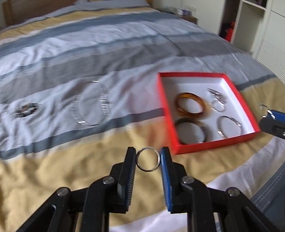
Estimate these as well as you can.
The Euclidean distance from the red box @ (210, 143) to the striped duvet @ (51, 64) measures 0.577 metres.
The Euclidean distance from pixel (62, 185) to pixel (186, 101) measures 0.323 metres.
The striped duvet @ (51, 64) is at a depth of 0.480 metres.
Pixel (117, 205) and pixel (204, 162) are 0.230 metres apart.
